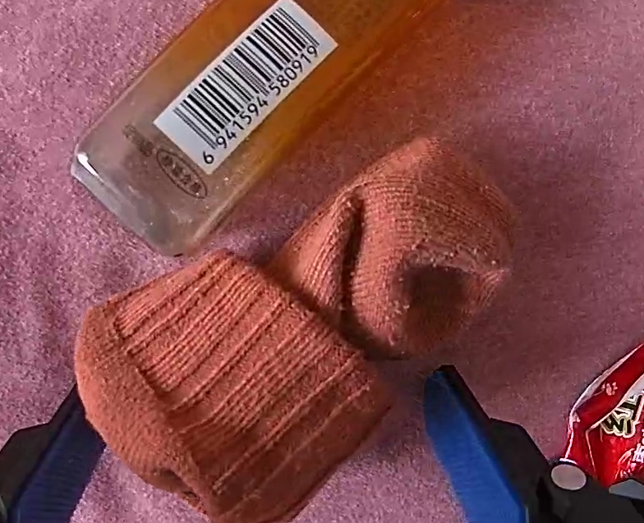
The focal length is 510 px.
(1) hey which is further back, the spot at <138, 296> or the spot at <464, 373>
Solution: the spot at <464, 373>
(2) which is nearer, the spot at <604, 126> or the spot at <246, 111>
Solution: the spot at <246, 111>
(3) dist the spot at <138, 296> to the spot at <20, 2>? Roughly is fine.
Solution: about 3 inches
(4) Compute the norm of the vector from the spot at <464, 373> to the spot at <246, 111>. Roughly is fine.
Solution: about 3 inches
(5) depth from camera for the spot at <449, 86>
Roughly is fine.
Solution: about 4 inches
